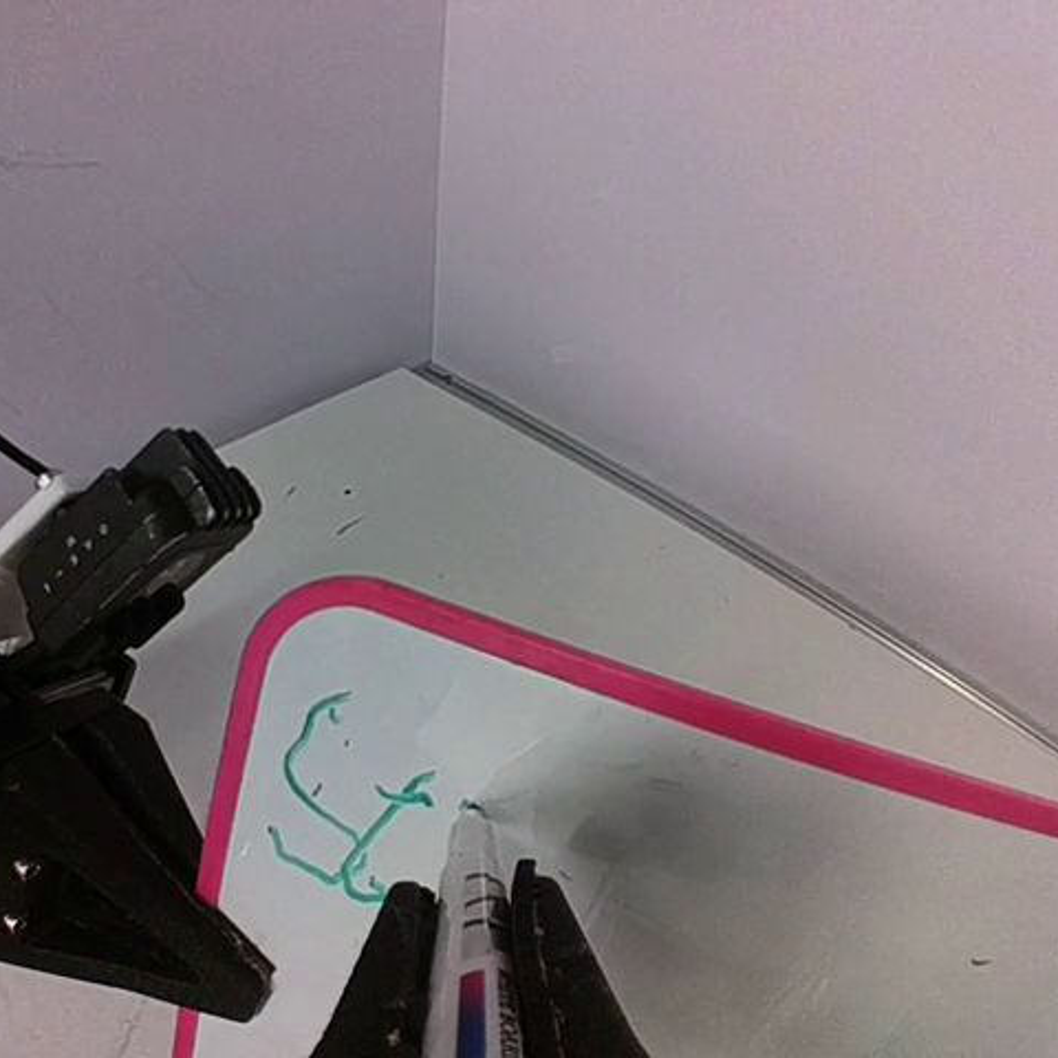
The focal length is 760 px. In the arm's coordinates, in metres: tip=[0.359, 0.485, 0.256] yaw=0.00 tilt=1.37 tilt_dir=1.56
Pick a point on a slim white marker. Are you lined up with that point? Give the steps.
Slim white marker: pixel (466, 856)
Where the gripper would land if lowered straight down: (486, 910)
Gap right in the picture ≈ -0.003 m
Gap up in the picture ≈ 0.009 m
Picture right, in the arm's axes = (cos(yaw), sin(yaw)) = (cos(0.00), sin(0.00)) = (1.000, 0.000)
Picture up, in the arm's axes = (-sin(yaw), cos(yaw)) = (0.000, 1.000)
Move = gap right × picture right + gap up × picture up = -0.003 × (1.000, 0.000) + 0.009 × (0.000, 1.000) = (-0.003, 0.009) m
Goal = tip + move = (0.359, 0.485) + (-0.003, 0.009) = (0.356, 0.494) m
Distance to move = √((-0.003)² + 0.009²) = 0.009 m
Lined up (within 0.02 m)? 0.009 < 0.02, so yes
